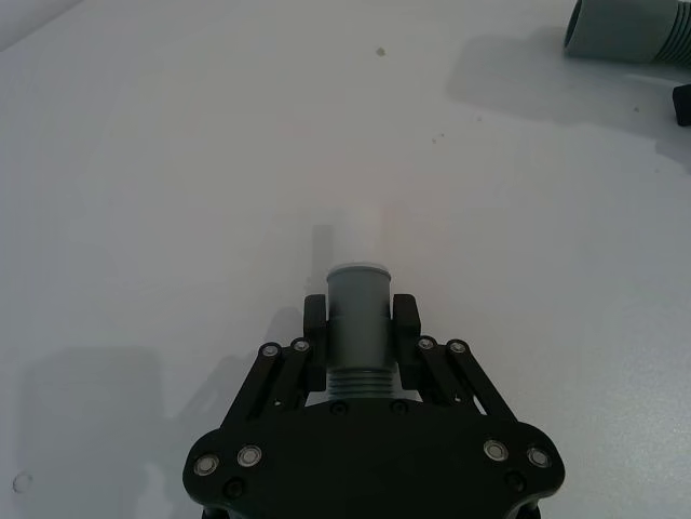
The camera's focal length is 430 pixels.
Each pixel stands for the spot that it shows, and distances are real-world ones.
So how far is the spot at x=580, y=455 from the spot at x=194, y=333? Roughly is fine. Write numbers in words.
seventeen centimetres
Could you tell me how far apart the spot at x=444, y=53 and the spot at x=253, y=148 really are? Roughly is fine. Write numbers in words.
thirteen centimetres
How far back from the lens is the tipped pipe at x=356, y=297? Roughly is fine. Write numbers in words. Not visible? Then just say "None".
seventeen centimetres
